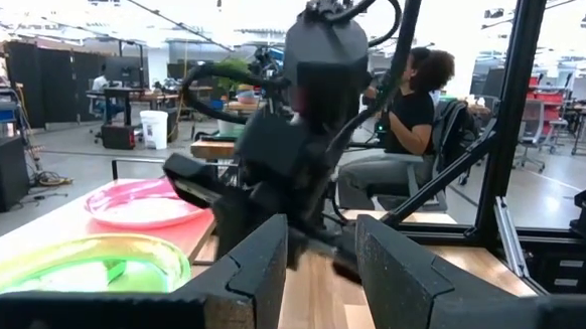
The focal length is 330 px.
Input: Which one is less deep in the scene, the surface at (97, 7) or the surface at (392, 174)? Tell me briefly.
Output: Should be the surface at (392, 174).
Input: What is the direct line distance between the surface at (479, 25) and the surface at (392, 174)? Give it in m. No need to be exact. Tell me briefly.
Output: Estimated: 3.8 m.
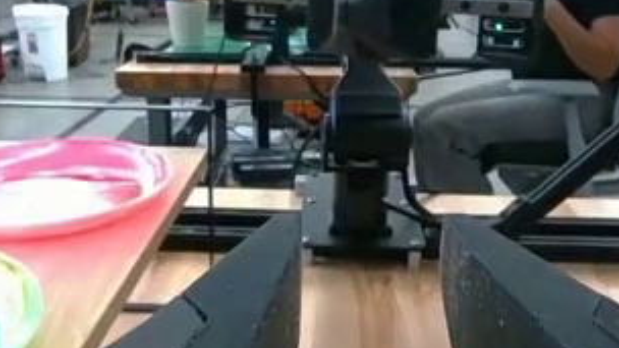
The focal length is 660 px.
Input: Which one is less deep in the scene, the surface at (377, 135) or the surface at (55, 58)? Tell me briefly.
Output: Should be the surface at (377, 135).
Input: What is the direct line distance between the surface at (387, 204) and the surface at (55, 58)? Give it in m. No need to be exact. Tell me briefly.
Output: Estimated: 4.7 m.
